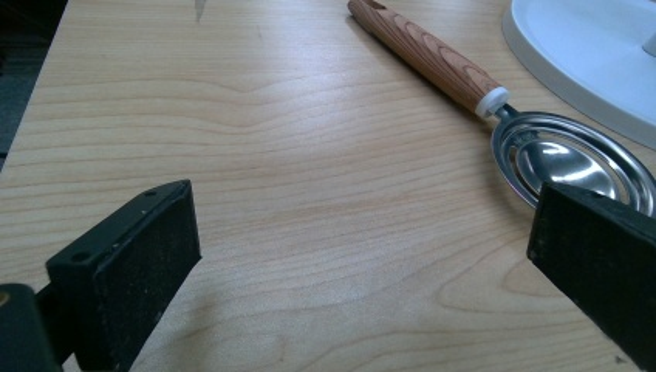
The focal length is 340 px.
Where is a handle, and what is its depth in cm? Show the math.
Location: (444, 67)
Edge pixels: (415, 68), (437, 38)
Apparent size = √((437 − 415)² + (68 − 38)²) = 37 px
Physical size ≈ 2.0 cm
Depth = focal length × physical size / apparent size = 340 × 2.0 / 37 = 18.4 cm
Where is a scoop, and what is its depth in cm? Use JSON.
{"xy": [550, 149], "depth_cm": 15.6}
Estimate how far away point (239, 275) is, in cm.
11.2
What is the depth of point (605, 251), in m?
0.068
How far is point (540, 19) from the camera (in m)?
0.246
